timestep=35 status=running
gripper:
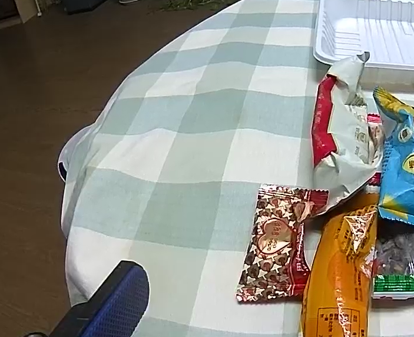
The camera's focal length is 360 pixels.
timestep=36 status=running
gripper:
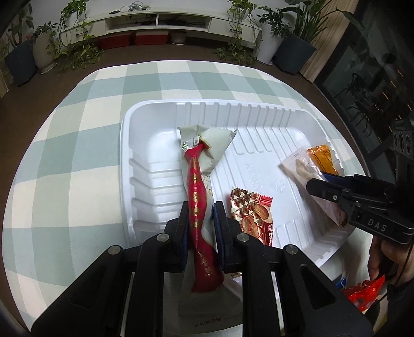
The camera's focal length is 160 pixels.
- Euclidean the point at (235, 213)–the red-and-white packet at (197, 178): 0.050 m
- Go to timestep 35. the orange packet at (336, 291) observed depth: 0.167 m
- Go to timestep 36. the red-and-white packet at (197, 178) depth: 0.097 m
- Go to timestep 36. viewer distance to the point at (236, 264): 0.062 m
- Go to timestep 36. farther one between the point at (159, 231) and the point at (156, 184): the point at (156, 184)
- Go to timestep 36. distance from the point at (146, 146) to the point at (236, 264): 0.127 m
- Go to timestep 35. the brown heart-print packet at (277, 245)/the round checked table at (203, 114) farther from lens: the round checked table
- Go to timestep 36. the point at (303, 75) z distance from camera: 1.701 m
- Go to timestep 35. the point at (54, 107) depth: 1.450 m
